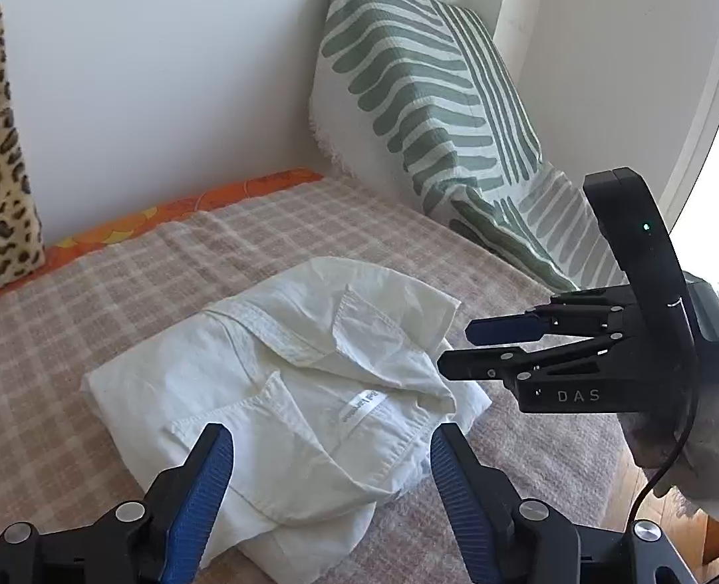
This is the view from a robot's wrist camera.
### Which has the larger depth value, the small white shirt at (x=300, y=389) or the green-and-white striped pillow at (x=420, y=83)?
The green-and-white striped pillow.

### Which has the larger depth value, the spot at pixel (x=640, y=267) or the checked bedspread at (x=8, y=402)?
The checked bedspread at (x=8, y=402).

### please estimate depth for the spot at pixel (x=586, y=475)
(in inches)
About 12.5in.

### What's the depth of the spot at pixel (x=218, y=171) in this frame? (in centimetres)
About 66.2cm.

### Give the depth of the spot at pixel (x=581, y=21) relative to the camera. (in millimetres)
About 997mm.

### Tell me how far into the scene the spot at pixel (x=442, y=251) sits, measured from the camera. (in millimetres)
About 570mm.

